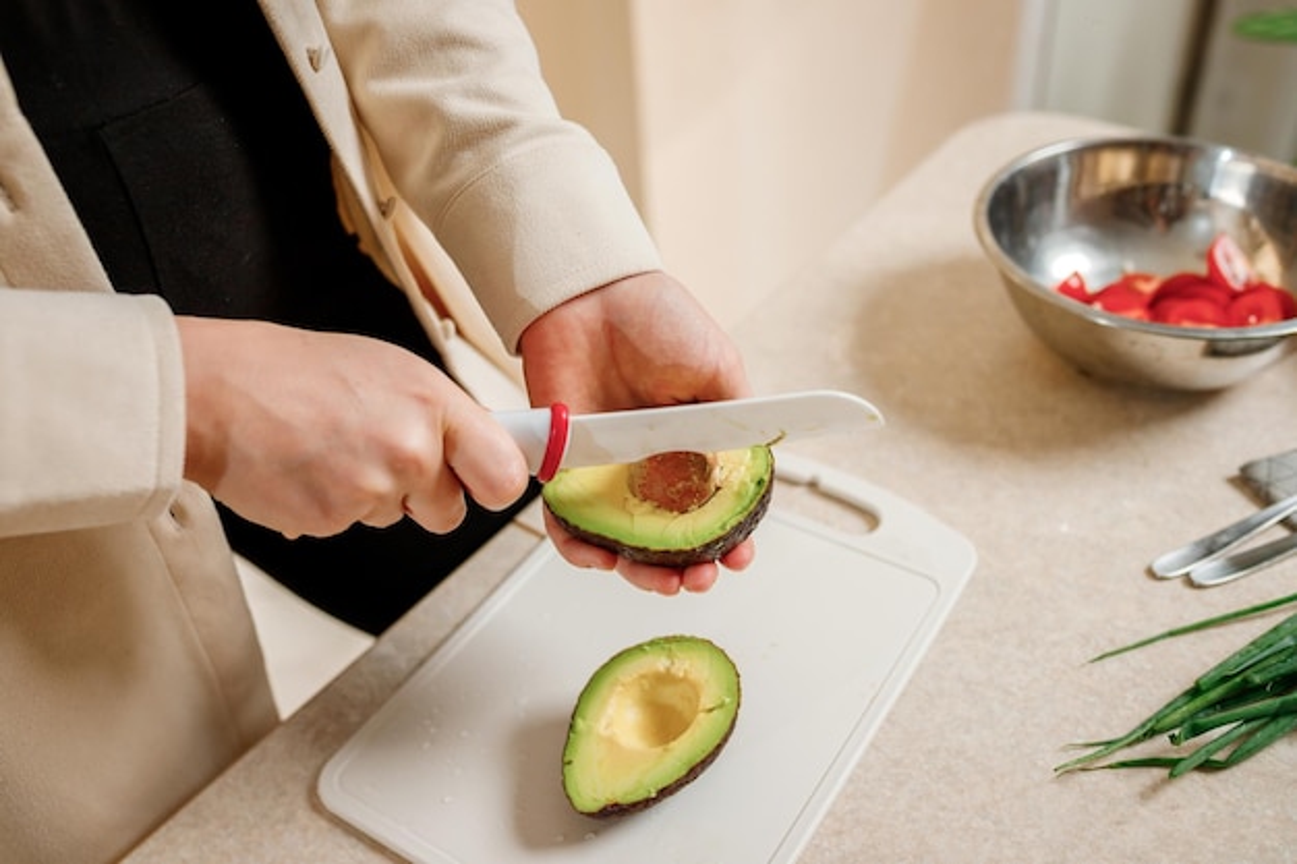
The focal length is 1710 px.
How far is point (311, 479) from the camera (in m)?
0.708
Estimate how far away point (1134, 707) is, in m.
0.805
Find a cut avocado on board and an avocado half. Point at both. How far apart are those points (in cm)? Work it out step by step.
Cut avocado on board: pixel (649, 724), depth ≈ 79.3 cm
Avocado half: pixel (666, 504), depth ≈ 81.6 cm
Difference across the image ≈ 10.1 cm
Depth difference = 81.6 − 79.3 = 2.3 cm
Distance = √(difference across the image² + depth difference²) = √(10.1² + 2.3²) = 10.4 cm
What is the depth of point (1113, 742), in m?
0.780
